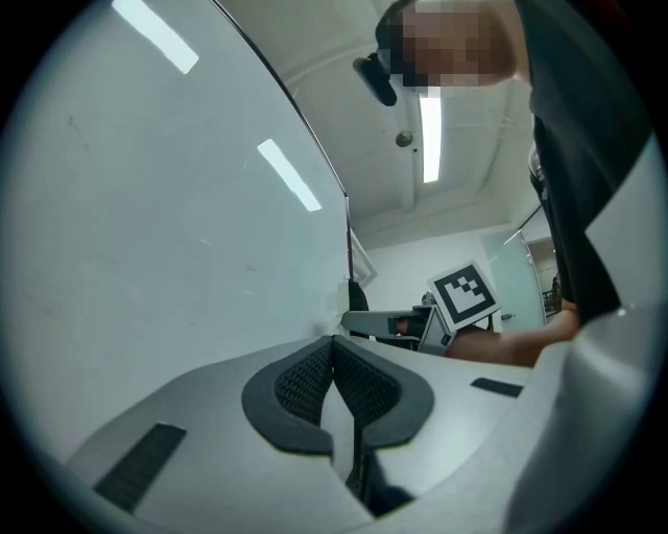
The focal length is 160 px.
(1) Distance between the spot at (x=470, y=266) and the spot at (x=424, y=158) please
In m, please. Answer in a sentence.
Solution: In the real scene, the spot at (x=470, y=266) and the spot at (x=424, y=158) are separated by 2.21 m, point to point.
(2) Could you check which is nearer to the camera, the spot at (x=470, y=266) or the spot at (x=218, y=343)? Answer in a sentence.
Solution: Out of the spot at (x=470, y=266) and the spot at (x=218, y=343), closest to the camera is the spot at (x=218, y=343).
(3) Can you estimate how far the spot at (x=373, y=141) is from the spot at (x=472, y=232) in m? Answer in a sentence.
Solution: From the spot at (x=472, y=232) to the spot at (x=373, y=141) it is 2.23 m.
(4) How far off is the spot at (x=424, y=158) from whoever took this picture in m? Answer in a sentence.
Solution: The image puts the spot at (x=424, y=158) at a depth of 1.59 m.
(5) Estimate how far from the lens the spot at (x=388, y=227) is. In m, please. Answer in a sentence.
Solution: Seen from the camera, the spot at (x=388, y=227) lies at a depth of 3.01 m.
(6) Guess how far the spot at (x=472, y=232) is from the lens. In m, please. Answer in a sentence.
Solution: Seen from the camera, the spot at (x=472, y=232) lies at a depth of 2.21 m.
